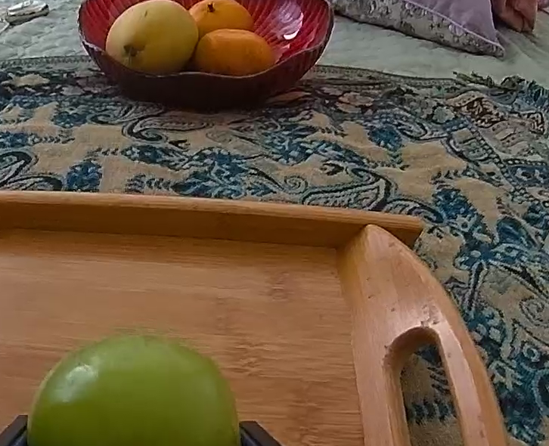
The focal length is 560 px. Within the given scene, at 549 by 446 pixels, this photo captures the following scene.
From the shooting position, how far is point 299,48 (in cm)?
45.8

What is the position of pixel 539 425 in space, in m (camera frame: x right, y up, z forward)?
(0.112, -0.075, 0.201)

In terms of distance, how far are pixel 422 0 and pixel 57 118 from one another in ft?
1.78

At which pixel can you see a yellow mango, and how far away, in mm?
[150, 35], 408 mm

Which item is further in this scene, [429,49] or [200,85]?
[429,49]

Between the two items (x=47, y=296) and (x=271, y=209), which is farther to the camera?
(x=271, y=209)

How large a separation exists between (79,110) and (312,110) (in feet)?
0.57

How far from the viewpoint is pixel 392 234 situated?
25.2cm

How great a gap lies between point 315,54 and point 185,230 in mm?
233

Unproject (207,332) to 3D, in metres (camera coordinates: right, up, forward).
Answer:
(-0.026, -0.043, 0.216)

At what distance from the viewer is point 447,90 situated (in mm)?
509

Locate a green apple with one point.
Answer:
(134, 434)

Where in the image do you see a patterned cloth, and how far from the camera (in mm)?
(524, 264), 277 mm

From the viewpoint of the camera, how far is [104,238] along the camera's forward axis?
10.16 inches

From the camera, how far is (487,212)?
31.9cm

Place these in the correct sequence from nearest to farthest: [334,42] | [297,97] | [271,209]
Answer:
[271,209], [297,97], [334,42]

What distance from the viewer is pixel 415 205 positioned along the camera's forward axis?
32.5 centimetres

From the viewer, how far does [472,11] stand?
703mm

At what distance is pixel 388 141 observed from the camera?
1.279ft

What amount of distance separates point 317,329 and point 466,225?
13.5 centimetres
